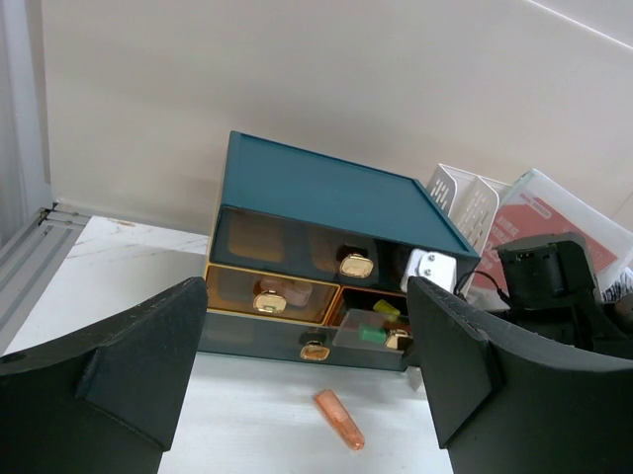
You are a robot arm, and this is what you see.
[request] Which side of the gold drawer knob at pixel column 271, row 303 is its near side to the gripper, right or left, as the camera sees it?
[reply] Right.
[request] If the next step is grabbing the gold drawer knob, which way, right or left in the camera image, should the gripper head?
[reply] Left.
